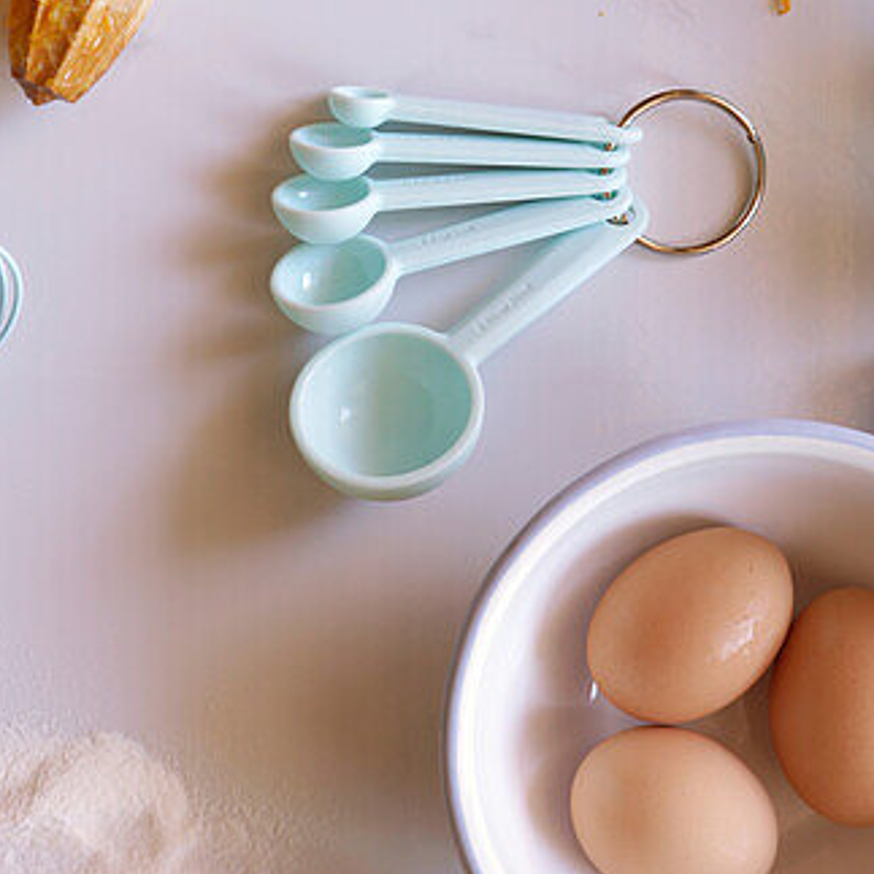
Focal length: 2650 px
What's the distance to the measuring spoon set @ (442, 169) from the camera position?
Answer: 658 millimetres.
Estimate the distance between the camera and the mint green measuring spoon @ (431, 377).
Answer: 649 millimetres.
Compute the depth of point (87, 420) in camera coordinates.
Answer: 659 millimetres.
how far the measuring spoon set @ (442, 169) from the mint green measuring spoon @ (431, 377)
Answer: 53 millimetres.
distance from camera to point (312, 664)?
Answer: 656 millimetres.
Where along the depth axis is point (769, 653), counting from the camera?
Answer: 604 millimetres.
How far is point (769, 653) located from point (328, 82)?
Answer: 177 millimetres.
